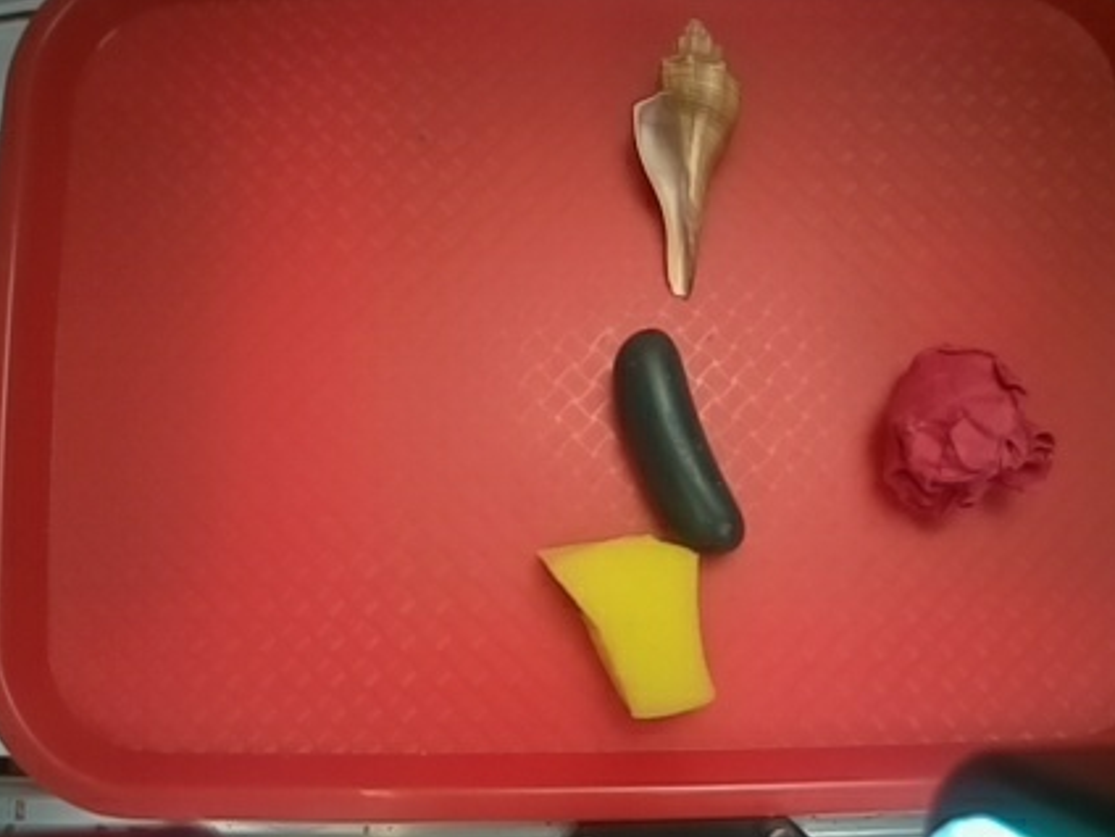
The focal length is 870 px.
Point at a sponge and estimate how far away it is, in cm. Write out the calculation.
Position in the image: (640, 622)
Endpoints: (615, 537), (643, 719)
Apparent size = √((643 − 615)² + (719 − 537)²) = 184 px
Real size ≈ 5.3 cm
Depth = focal length × real size ÷ apparent size = 870 × 5.3 ÷ 184 = 25.1 cm
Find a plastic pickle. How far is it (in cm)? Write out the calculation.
Position in the image: (677, 438)
Endpoints: (629, 341), (711, 555)
Apparent size = √((711 − 629)² + (555 − 341)²) = 229 px
Real size ≈ 7.0 cm
Depth = focal length × real size ÷ apparent size = 870 × 7.0 ÷ 229 = 26.6 cm
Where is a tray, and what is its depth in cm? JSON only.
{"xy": [332, 419], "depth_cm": 28.1}
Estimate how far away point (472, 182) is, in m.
0.289
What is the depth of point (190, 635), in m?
0.274
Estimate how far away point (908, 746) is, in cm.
27.7
